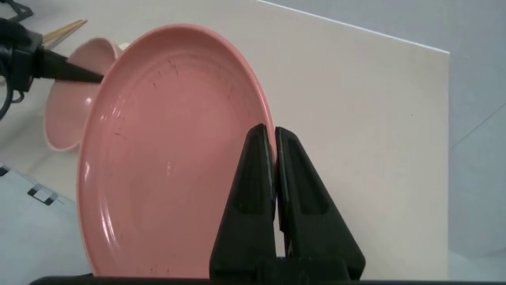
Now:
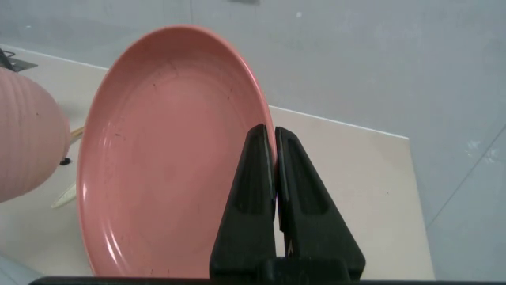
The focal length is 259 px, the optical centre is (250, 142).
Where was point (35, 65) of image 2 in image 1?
out of view
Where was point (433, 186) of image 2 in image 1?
[460, 112]
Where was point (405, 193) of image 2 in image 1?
[429, 118]
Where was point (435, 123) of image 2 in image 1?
[487, 33]
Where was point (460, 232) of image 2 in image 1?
[475, 161]
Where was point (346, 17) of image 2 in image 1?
out of view
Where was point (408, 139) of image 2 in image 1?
[448, 54]
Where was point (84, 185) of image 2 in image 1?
moved
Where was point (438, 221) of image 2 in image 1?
[454, 149]
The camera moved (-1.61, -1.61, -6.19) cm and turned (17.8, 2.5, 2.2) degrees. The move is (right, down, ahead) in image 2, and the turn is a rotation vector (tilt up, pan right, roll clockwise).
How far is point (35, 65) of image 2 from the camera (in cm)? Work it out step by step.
Match in image 1: out of view, so can't triangulate
Depth by eye ~ 90.9 cm
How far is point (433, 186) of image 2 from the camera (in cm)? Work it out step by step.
Match in image 1: (460, 112)
Lens distortion: small
With the camera's turn undone = (460, 112) rotated by (-17.8, -2.5, -2.2) degrees = (444, 185)
Shift in x = 444 - 433 = 11 px
Pixels from centre = 444 - 250 = 194 px
Depth = (focal length * move right - pixels from centre * move ahead) / shift = (259 * (-1.61) - 194 * (-6.19)) / 11 = (-416.99 - (-1200.86)) / 11 = 783.87 / 11 = 71.3 cm
